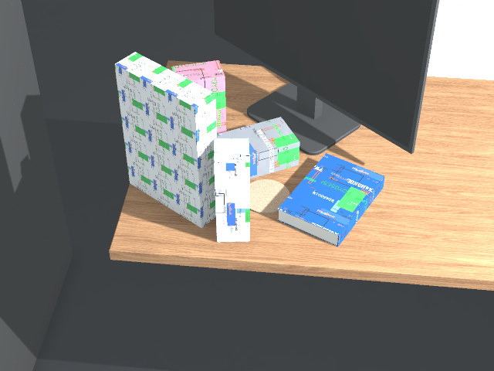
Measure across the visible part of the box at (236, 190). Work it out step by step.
Actual span ≈ 6.1 cm
Endpoints: (215, 190), (249, 190)
Apparent span = 249 − 215 = 34 px
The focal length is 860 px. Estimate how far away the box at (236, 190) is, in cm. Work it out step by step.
Depth = focal length × actual span ÷ apparent span = 860 × 6.1 ÷ 34 = 154.3 cm
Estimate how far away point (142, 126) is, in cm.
162.4
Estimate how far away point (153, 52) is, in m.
3.457
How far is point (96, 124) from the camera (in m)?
3.121
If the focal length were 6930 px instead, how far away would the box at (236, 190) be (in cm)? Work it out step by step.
Depth = focal length × actual span ÷ apparent span = 6930 × 6.1 ÷ 34 = 1243.3 cm
